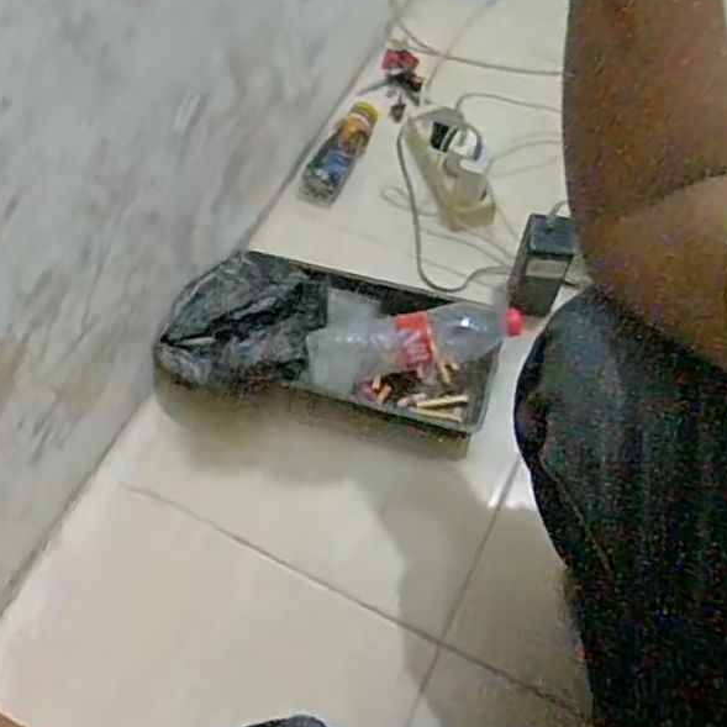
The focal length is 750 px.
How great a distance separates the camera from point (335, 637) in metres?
0.754

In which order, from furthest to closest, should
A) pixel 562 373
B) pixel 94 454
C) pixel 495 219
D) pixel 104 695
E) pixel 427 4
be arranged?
pixel 427 4
pixel 495 219
pixel 94 454
pixel 104 695
pixel 562 373

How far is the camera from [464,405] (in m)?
0.847

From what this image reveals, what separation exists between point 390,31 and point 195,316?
1.929ft

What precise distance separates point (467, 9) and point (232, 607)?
0.960 metres

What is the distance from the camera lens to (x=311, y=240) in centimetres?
97.1

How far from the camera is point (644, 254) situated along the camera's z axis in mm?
431

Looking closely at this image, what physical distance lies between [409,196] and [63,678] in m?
0.689

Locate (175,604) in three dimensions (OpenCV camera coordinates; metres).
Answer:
(-0.195, 0.249, 0.782)

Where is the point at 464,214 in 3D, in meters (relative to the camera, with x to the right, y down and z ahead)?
(0.130, -0.192, 0.964)

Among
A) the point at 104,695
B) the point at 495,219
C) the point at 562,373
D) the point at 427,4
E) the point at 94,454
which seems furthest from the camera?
the point at 427,4

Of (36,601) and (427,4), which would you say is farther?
(427,4)

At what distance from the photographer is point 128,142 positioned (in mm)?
666

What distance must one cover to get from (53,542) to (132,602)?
11.1 centimetres

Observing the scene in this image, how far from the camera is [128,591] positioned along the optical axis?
0.792 metres

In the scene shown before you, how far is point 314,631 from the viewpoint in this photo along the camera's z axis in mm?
758

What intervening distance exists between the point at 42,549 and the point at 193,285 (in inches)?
12.72

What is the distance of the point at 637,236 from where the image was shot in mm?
434

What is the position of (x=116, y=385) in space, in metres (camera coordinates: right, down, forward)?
(-0.273, 0.024, 0.826)

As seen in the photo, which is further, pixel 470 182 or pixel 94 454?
pixel 470 182

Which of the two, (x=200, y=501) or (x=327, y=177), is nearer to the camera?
(x=200, y=501)

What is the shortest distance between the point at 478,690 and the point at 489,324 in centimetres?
36.3

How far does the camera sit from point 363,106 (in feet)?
3.452
